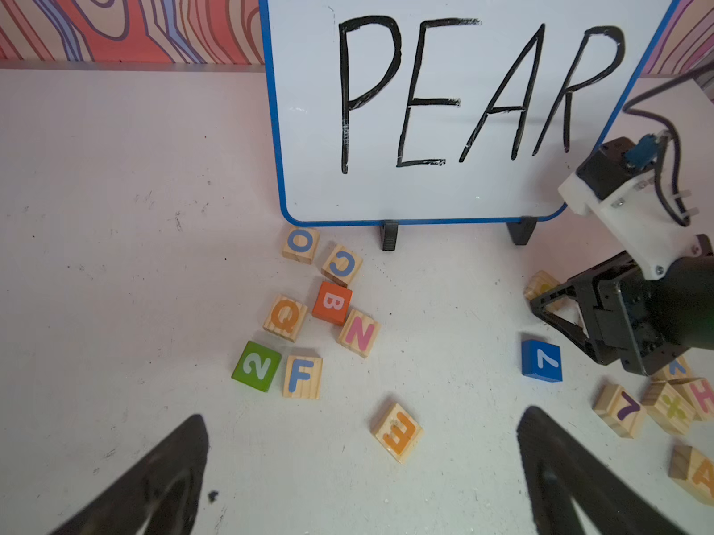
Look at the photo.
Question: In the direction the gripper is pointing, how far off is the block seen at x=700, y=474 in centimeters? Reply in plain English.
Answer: About 8.6 centimeters.

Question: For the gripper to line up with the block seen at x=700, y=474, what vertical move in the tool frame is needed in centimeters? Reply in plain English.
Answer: A correction of 17.4 centimeters down.

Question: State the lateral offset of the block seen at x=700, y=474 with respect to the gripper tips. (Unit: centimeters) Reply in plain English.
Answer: Best guess: 29.3 centimeters right.

